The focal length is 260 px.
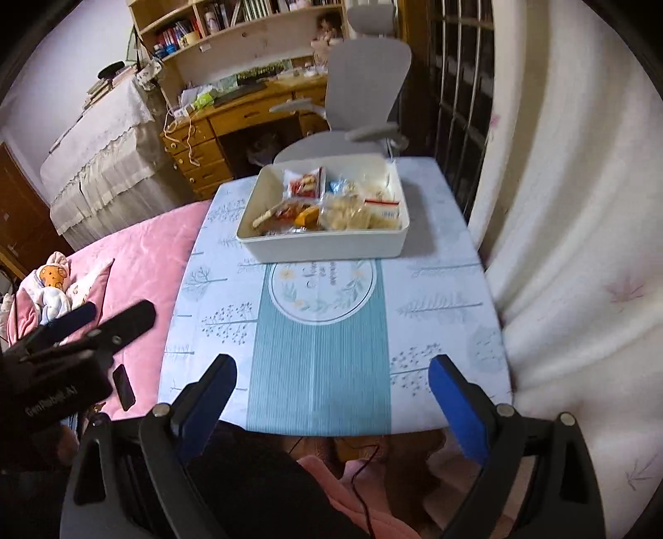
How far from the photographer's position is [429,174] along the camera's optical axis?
60.0cm

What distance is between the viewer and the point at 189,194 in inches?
59.51

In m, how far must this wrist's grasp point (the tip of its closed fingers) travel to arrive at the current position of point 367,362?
0.278

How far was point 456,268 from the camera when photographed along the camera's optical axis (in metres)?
0.450

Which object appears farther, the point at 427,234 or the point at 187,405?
the point at 427,234

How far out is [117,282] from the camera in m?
0.756

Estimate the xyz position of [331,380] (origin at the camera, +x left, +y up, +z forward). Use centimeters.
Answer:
(0.2, -15.1, 38.1)

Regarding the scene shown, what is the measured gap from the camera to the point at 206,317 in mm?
471

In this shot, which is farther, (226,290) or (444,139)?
(444,139)

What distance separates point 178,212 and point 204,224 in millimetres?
396

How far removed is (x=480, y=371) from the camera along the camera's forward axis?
350mm

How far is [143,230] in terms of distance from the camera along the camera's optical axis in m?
0.879

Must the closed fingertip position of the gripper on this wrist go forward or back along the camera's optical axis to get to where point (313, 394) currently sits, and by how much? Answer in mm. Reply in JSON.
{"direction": "forward", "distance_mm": 244}

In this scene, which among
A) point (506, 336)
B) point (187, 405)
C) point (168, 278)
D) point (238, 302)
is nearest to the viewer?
point (187, 405)

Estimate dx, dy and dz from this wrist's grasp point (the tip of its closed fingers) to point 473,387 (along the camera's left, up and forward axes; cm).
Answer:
(-5.9, -0.7, -4.0)

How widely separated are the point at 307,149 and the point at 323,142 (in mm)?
92

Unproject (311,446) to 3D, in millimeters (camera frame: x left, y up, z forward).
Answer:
(85, -644, 868)

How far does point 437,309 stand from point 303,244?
0.264 m

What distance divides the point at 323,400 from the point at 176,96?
6.288ft

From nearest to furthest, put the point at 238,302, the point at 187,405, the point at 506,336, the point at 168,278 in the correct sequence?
the point at 187,405, the point at 506,336, the point at 238,302, the point at 168,278

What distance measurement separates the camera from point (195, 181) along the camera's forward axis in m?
1.415

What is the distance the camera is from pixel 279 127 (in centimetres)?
158.7

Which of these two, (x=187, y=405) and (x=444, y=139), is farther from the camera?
(x=444, y=139)

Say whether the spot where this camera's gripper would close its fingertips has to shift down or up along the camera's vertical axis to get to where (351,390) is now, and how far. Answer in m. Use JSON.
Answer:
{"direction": "down", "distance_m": 0.127}

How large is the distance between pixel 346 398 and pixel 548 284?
36.5 cm

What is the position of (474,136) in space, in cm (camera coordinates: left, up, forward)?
(-44.4, 46.7, 60.6)

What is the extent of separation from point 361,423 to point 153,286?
77.5 centimetres
